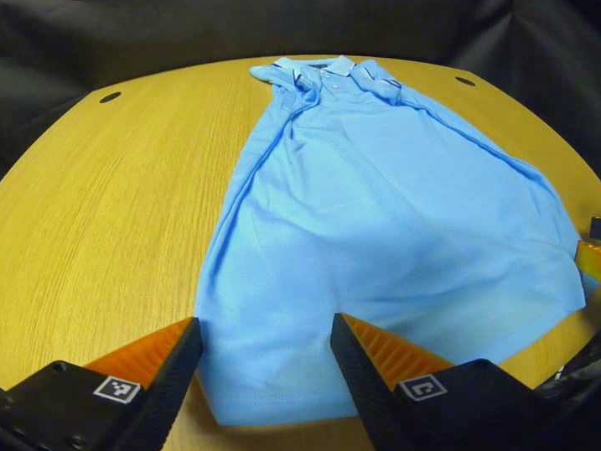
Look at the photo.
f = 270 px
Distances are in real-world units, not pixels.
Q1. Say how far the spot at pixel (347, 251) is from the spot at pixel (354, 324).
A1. approx. 6.0 centimetres

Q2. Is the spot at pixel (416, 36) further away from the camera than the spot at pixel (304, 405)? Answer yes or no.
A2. yes

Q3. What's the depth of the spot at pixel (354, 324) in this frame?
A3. approx. 13.2 centimetres

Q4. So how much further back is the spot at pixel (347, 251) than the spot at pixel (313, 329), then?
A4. approx. 3.2 centimetres

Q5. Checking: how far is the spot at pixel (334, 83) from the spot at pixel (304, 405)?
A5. approx. 43.1 centimetres

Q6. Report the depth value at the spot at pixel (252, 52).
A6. approx. 48.1 centimetres

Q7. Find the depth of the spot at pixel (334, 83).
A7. approx. 35.5 centimetres

